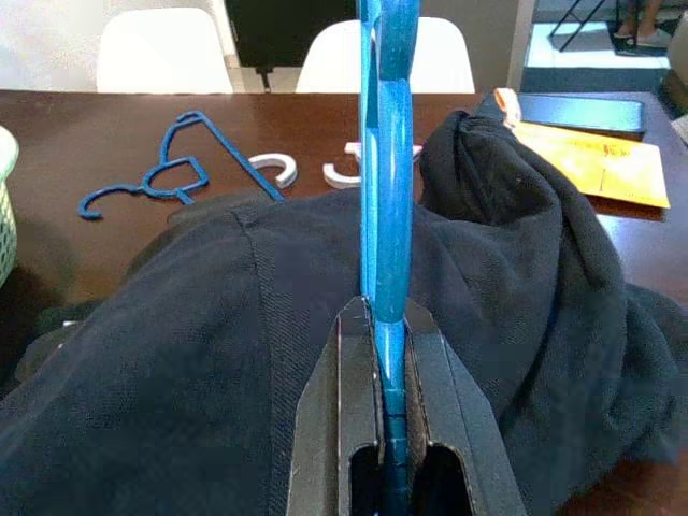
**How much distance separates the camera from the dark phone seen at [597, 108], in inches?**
~18.7 in

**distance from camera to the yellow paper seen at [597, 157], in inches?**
~16.0 in

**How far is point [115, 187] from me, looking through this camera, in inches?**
~18.6 in

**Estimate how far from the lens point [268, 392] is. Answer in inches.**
~4.1 in

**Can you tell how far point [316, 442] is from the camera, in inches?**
~2.5 in

